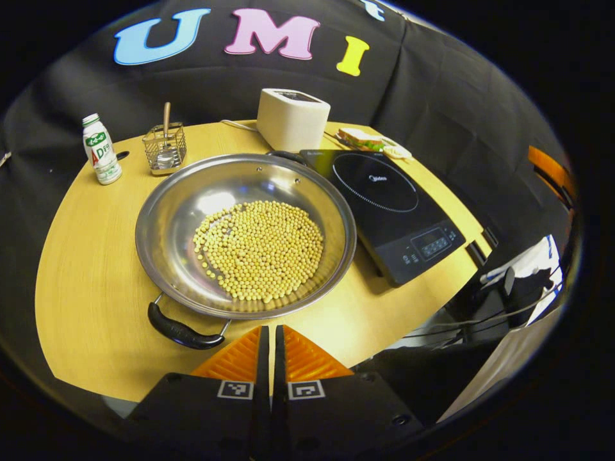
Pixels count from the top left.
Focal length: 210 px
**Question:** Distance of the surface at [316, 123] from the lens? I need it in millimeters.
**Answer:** approximately 420mm

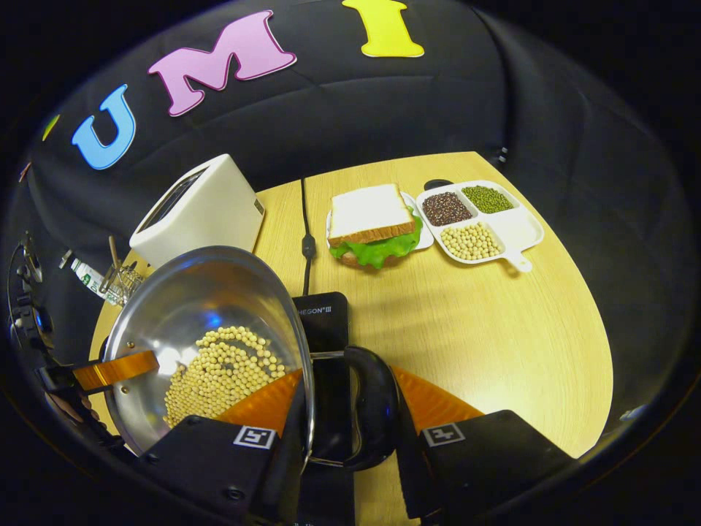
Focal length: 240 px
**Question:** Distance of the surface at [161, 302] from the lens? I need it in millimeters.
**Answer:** approximately 204mm

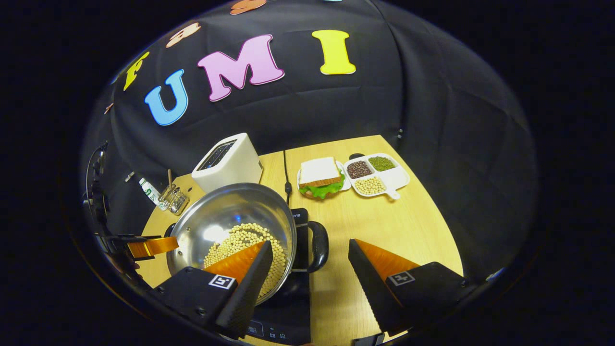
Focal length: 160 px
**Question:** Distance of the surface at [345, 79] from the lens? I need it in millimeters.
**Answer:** approximately 573mm

